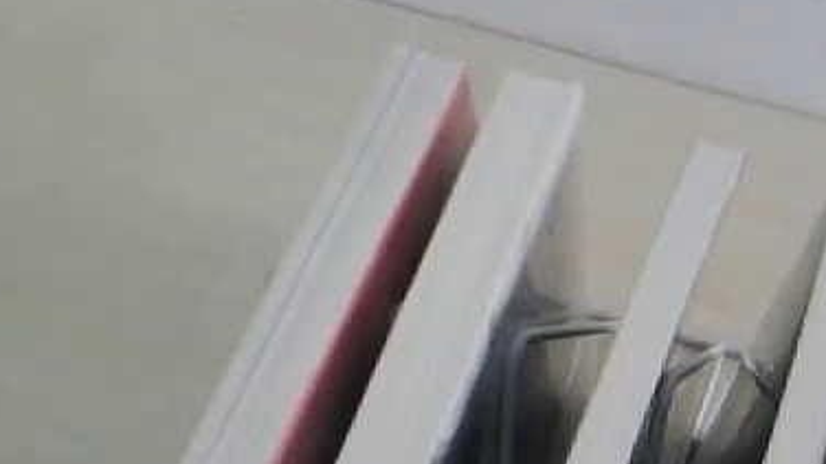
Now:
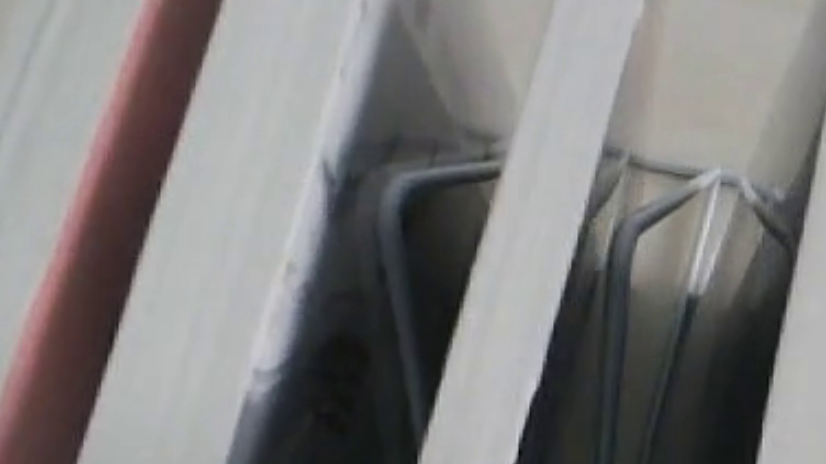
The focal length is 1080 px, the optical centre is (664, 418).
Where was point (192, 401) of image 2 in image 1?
[399, 457]
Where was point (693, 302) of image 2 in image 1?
[695, 445]
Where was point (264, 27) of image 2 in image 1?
[464, 236]
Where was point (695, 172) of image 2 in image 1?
[707, 345]
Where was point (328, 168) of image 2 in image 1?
[492, 324]
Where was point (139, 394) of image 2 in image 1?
[367, 450]
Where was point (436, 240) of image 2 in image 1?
[534, 376]
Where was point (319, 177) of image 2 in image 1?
[487, 329]
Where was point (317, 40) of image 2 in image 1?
[495, 247]
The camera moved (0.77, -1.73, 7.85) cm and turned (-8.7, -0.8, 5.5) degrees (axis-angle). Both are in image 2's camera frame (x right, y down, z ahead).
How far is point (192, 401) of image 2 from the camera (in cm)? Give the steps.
Match in image 1: (399, 457)
Lens distortion: small
Without the rotation = (399, 457) rotated by (8.7, 0.8, -5.5) degrees = (411, 317)
Disparity in x = 411 − 192 = 219 px
Pixels from centre = 411 − 664 = -253 px
Depth = (focal length × move right − pixels from centre × move ahead) ÷ disparity = (1080 × 0.77 − (-253) × 7.85) ÷ 219 = (831.6 − (-1986.05)) ÷ 219 = 2817.65 ÷ 219 = 12.9 cm
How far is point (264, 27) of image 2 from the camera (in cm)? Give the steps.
Match in image 1: (464, 236)
Lens distortion: small
Without the rotation = (464, 236) rotated by (8.7, 0.8, -5.5) degrees = (447, 83)
Disparity in x = 447 − 264 = 183 px
Pixels from centre = 447 − 664 = -217 px
Depth = (focal length × move right − pixels from centre × move ahead) ÷ disparity = (1080 × 0.77 − (-217) × 7.85) ÷ 183 = (831.6 − (-1703.45)) ÷ 183 = 2535.05 ÷ 183 = 13.9 cm
